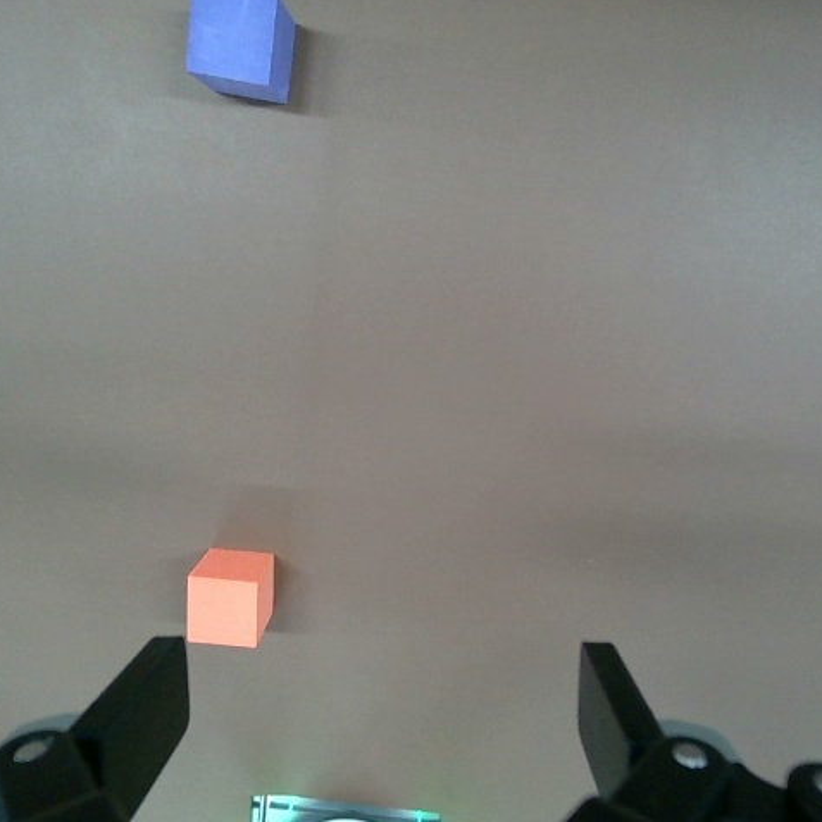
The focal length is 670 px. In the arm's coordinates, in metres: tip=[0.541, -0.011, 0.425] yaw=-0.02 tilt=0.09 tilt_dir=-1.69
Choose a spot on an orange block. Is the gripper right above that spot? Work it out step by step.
Orange block: at (230, 598)
Where the gripper would land: (420, 378)
Error right in the picture ≈ -0.164 m
Error up in the picture ≈ -0.177 m
Picture right, in the arm's axes = (cos(yaw), sin(yaw)) = (cos(-0.02), sin(-0.02)) = (1.000, -0.020)
Picture up, in the arm's axes = (-sin(yaw), cos(yaw)) = (0.020, 1.000)
Move = error right × picture right + error up × picture up = -0.164 × (1.000, -0.020) + (-0.177) × (0.020, 1.000) = (-0.168, -0.174) m
New position = tip + move = (0.541, -0.011) + (-0.168, -0.174) = (0.373, -0.185) m
Distance to move = √((-0.168)² + (-0.174)²) = 0.242 m
Lined up (within 0.02 m)? 0.242 ≥ 0.02, so no
